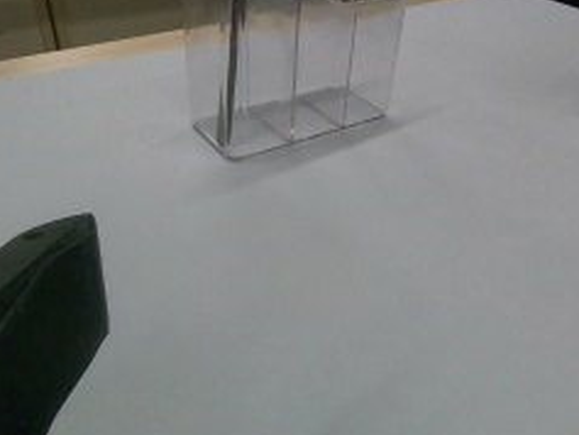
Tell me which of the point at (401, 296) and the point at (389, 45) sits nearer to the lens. the point at (401, 296)
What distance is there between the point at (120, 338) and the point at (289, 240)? 3.6 in
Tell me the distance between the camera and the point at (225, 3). 10.2 in
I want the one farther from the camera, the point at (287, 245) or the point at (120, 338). the point at (287, 245)
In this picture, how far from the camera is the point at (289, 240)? 10.3 in
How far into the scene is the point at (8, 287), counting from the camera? 2.7 in
